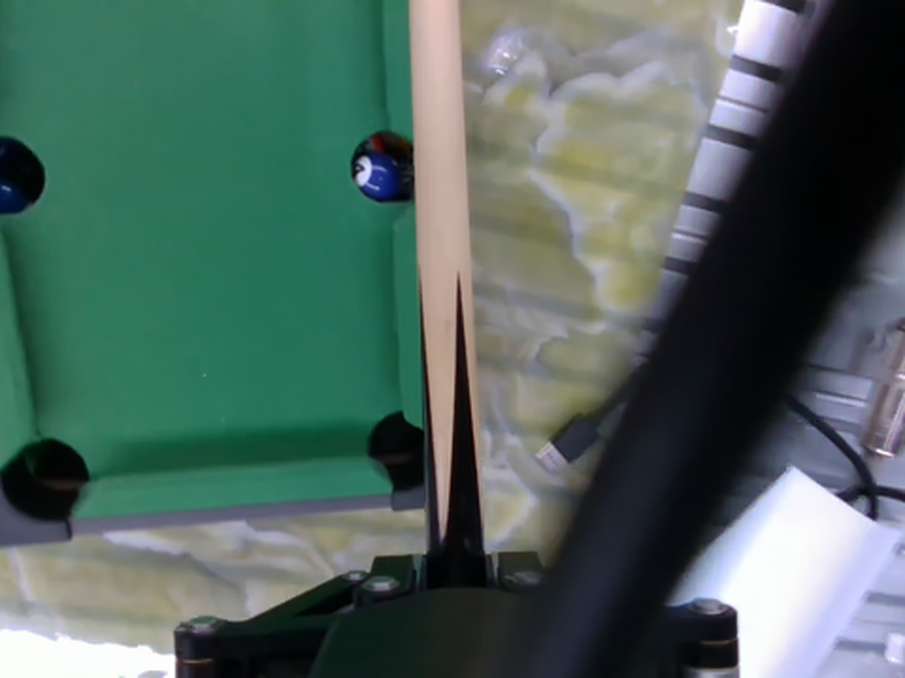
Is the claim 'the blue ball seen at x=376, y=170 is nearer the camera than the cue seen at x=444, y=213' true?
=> No
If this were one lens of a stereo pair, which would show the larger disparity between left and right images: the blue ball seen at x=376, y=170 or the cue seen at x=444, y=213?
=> The cue
